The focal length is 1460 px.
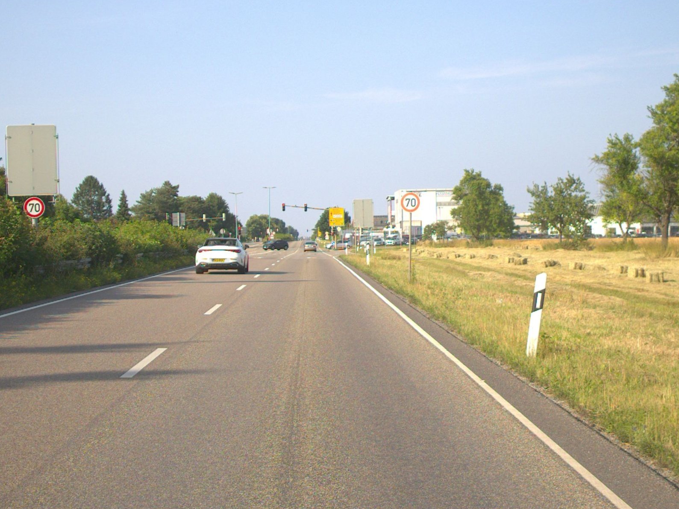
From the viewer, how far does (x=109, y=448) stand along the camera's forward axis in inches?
408

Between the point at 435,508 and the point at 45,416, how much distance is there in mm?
4863

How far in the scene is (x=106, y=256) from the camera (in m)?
45.4

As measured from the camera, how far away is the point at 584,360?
17376 mm

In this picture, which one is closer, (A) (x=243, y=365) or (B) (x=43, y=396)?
(B) (x=43, y=396)

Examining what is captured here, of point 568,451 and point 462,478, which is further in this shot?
point 568,451

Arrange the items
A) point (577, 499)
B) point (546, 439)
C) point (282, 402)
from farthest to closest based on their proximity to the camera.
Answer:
point (282, 402) → point (546, 439) → point (577, 499)

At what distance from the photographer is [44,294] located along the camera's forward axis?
3224cm

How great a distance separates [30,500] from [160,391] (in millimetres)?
5775

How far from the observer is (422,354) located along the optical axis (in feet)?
60.1

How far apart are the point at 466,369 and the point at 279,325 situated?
25.9ft

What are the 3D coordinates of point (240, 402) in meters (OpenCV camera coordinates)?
(-0.88, 1.31, 13.12)

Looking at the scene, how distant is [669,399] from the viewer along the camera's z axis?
13.1 metres

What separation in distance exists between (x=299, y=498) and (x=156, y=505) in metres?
0.83

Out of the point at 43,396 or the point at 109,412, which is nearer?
the point at 109,412

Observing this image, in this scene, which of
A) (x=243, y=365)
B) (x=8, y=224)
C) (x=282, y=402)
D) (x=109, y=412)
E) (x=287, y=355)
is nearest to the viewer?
(x=109, y=412)

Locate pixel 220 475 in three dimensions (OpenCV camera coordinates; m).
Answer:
(-0.75, 1.38, 9.17)

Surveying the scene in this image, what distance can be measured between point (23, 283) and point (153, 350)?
13106mm

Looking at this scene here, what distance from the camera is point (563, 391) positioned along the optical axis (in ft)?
47.3

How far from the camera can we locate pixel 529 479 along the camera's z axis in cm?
909

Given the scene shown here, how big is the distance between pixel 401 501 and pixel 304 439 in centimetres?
259

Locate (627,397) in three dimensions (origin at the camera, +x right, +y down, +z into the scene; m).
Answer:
(2.74, 1.35, 13.96)

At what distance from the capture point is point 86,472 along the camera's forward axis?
9251 mm
